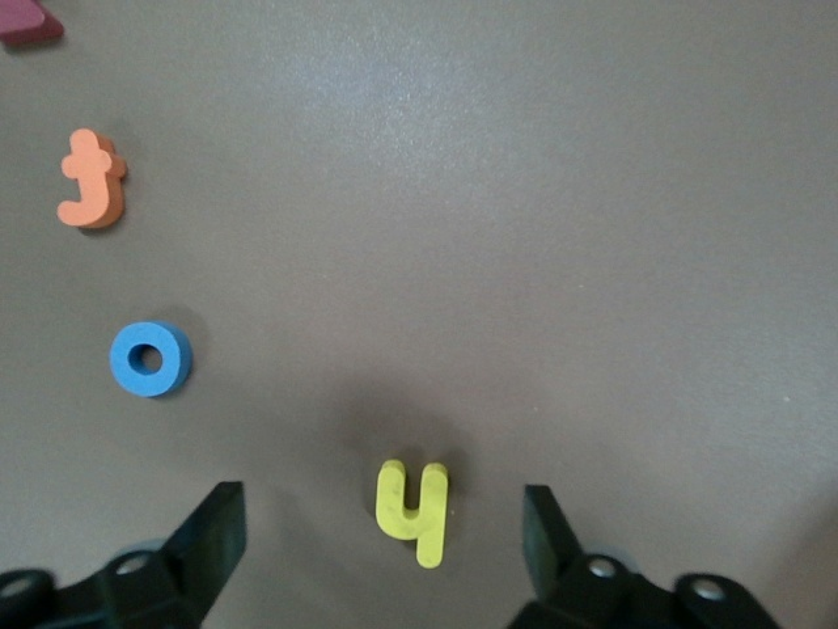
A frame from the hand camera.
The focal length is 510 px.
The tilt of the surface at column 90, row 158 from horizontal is 2°.
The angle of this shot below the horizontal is 86°.
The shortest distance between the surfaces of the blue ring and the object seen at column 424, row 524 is 0.072 metres.
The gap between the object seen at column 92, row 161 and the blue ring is 0.033 metres.
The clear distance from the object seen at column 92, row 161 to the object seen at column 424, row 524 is 0.121 metres.
